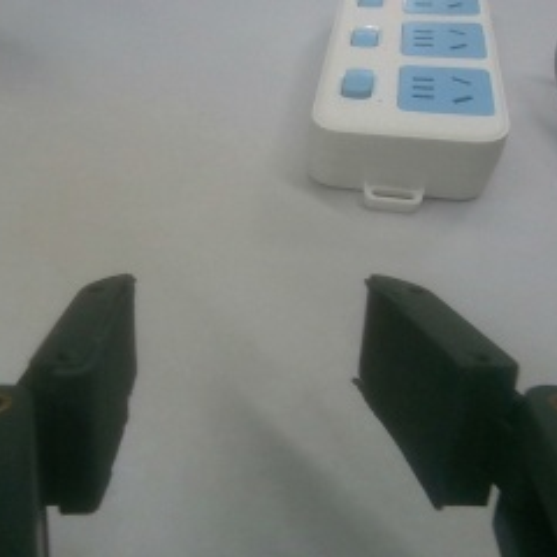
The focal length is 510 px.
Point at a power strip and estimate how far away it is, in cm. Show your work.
Pixel: (411, 98)
Endpoints: (314, 105), (504, 105)
Apparent size = 504 - 314 = 190 px
Actual size: about 6.9 cm
Distance from the camera = focal length * actual size / apparent size = 510 * 6.9 / 190 = 18.5 cm
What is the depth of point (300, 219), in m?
0.20
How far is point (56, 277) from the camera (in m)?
0.19
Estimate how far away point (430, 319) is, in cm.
8.1
